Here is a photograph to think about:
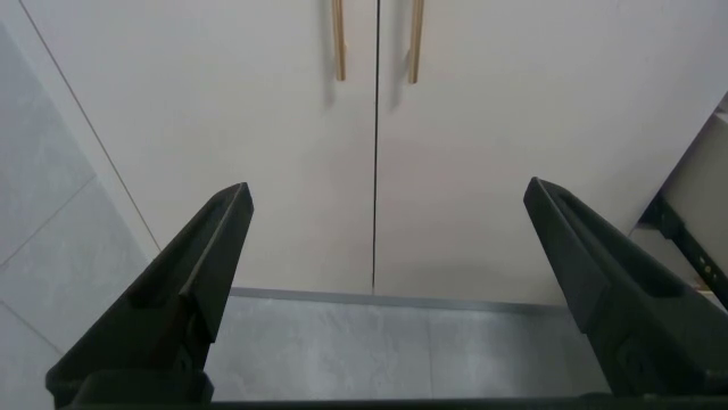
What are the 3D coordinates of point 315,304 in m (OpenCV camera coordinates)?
(-0.098, 0.212, 0.816)

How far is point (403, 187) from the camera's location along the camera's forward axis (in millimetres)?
523

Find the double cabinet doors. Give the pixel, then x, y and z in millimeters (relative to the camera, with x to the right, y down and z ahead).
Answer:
[375, 136], at (20, -91, 473)

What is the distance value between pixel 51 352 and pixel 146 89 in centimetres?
39.7

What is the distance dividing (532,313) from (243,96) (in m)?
0.72

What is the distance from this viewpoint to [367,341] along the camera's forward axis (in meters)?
0.76

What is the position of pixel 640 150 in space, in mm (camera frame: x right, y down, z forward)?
(355, -72, 463)

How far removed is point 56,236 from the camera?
0.52 metres

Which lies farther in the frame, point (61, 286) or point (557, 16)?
point (61, 286)

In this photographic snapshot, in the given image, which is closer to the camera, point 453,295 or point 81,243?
point 81,243

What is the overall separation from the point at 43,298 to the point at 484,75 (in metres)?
0.64

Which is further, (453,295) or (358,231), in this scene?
(453,295)

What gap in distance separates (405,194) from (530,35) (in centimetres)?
24.5

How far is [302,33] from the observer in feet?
1.28

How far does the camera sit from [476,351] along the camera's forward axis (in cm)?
74.2

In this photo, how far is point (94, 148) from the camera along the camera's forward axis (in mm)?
519

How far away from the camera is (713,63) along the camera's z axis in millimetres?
387

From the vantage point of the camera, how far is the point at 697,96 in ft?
1.35
